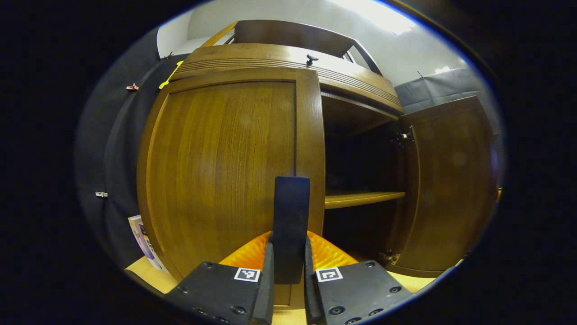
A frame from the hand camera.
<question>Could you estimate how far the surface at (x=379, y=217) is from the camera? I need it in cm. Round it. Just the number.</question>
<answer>35</answer>
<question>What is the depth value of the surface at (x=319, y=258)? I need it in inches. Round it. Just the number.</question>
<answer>3</answer>
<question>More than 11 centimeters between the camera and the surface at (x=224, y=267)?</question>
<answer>No</answer>
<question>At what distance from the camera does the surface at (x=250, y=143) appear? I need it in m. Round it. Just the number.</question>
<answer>0.17</answer>
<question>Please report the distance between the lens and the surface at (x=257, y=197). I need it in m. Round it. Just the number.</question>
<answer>0.16</answer>
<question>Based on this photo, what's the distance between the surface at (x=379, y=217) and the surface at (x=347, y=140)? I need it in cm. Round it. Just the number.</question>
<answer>36</answer>
